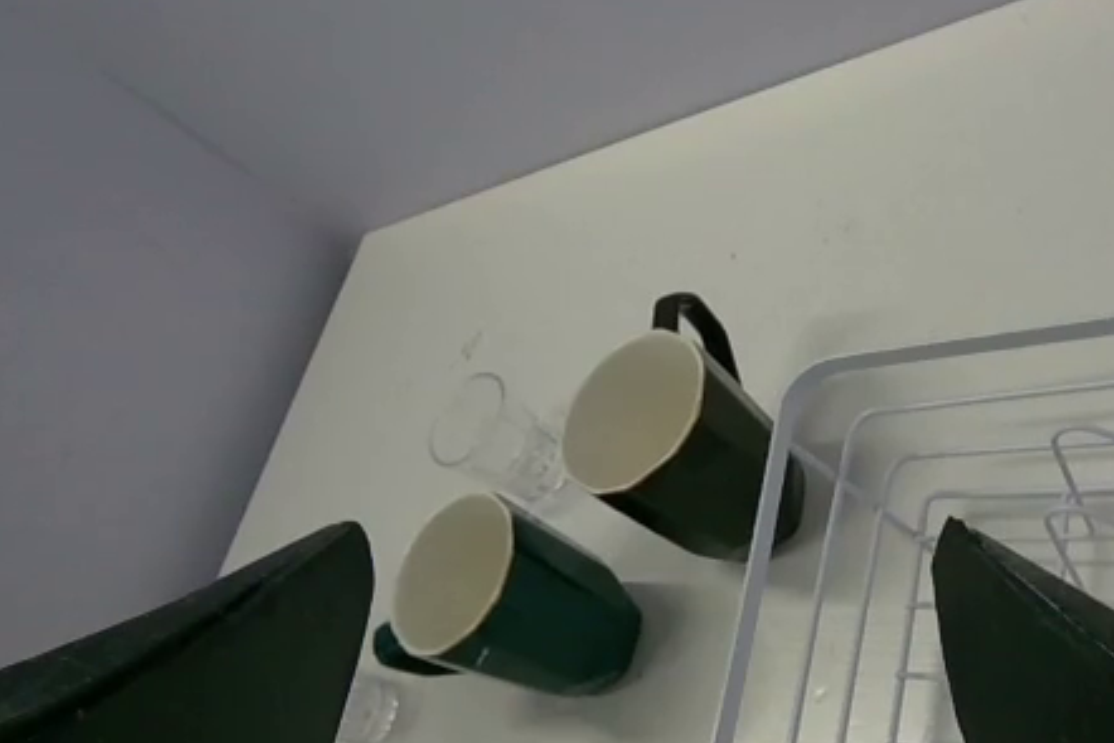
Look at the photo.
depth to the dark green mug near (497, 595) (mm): 444
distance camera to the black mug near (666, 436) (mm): 427
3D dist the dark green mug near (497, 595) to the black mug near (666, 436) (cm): 10.6
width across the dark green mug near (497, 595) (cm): 7.9
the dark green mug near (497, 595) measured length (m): 0.123
